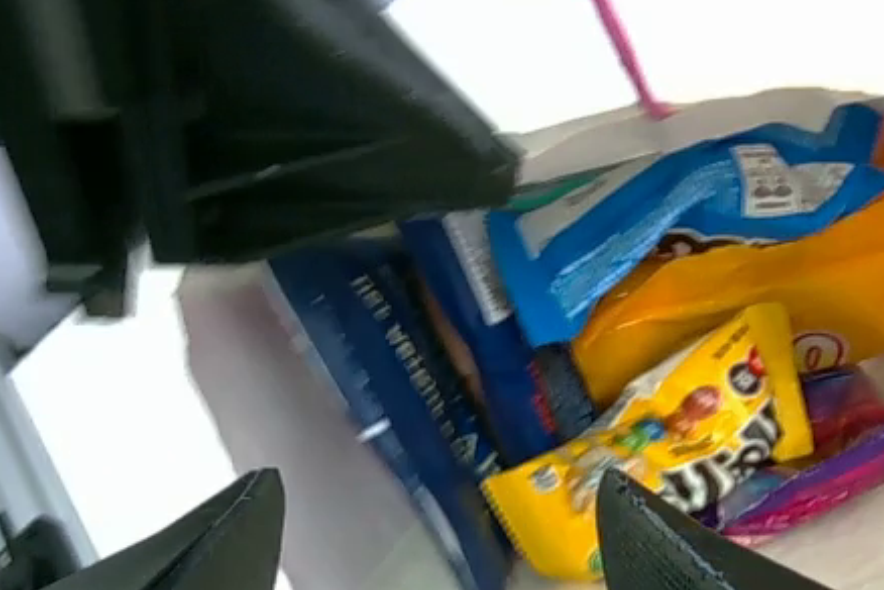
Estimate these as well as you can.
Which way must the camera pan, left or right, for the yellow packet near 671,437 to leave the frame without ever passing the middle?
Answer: Left
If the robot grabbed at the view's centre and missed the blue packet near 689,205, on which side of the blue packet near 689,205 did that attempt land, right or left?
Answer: Left
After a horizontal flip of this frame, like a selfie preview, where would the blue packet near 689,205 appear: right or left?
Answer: Left
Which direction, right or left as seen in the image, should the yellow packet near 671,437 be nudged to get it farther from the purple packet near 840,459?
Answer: Left
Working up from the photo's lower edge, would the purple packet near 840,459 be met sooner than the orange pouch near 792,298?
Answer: Yes
